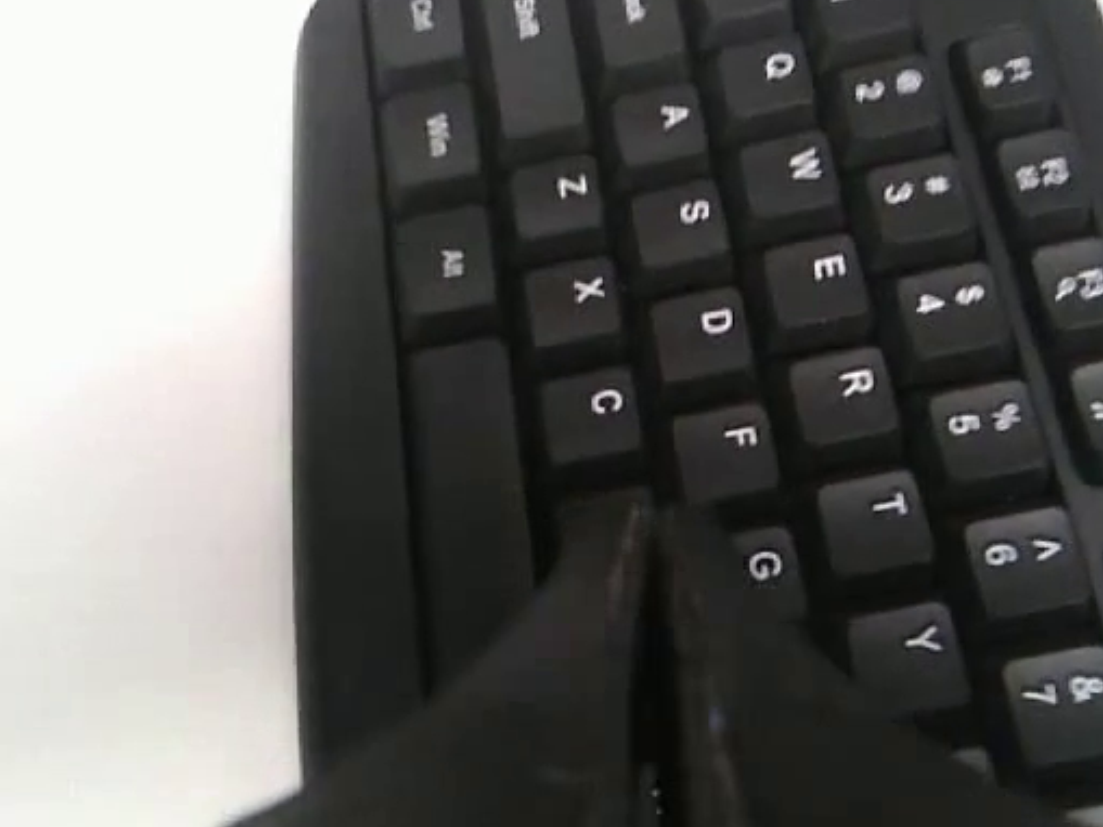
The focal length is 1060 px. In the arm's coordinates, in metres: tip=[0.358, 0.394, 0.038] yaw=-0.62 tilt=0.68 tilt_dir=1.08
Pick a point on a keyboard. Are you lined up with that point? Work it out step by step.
Keyboard: pixel (811, 273)
Going straight down, the gripper lands at: (666, 650)
Offset right in the picture ≈ 0.022 m
Offset up in the picture ≈ 0.056 m
Picture right, in the arm's axes = (cos(yaw), sin(yaw)) = (cos(-0.62), sin(-0.62)) = (0.814, -0.581)
Picture up, in the arm's axes = (-sin(yaw), cos(yaw)) = (0.581, 0.814)
Move = offset right · picture right + offset up · picture up = 0.022 · (0.814, -0.581) + 0.056 · (0.581, 0.814) = (0.050, 0.033) m
Target = tip + move = (0.358, 0.394) + (0.050, 0.033) = (0.408, 0.427) m
Distance to move = √(0.050² + 0.033²) = 0.060 m
Lined up (within 0.02 m)? 0.060 ≥ 0.02, so no
